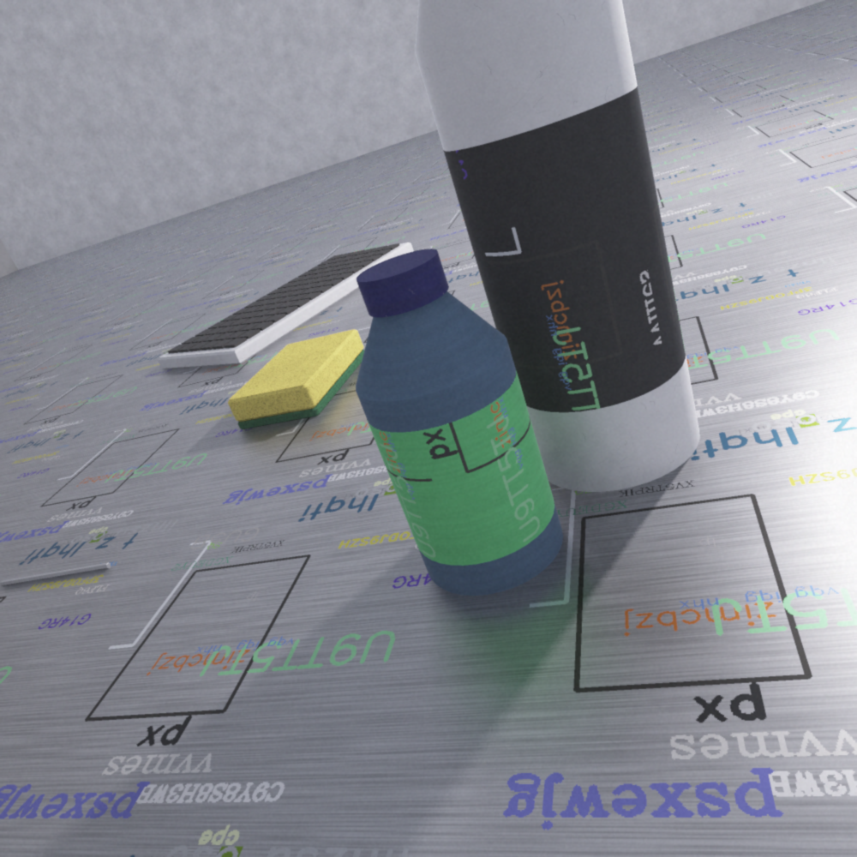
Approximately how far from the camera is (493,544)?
0.267 metres

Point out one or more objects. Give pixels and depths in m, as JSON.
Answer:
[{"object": "bottle", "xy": [453, 431], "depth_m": 0.247}, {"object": "keyboard", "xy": [278, 311], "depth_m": 0.756}]

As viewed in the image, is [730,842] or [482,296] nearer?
[730,842]

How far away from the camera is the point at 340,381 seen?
53.6 centimetres

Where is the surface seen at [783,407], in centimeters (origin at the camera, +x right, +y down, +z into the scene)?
(16.0, -0.9, 32.6)

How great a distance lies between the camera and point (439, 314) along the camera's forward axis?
0.246 metres

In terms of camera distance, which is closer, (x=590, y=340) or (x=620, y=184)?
(x=620, y=184)

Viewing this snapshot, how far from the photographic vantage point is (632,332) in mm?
281

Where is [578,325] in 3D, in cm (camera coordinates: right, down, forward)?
(5.7, -4.0, 27.8)

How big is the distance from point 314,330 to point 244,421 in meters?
0.210

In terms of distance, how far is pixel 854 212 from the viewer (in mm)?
520

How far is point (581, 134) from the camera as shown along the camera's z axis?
24.9cm

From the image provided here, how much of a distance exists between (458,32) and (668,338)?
5.46 inches

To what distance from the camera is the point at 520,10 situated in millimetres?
232

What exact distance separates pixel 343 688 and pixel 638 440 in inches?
5.99

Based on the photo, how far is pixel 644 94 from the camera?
161.0 cm

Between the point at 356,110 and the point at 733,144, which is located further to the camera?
the point at 356,110

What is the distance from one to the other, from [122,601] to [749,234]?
0.497 metres
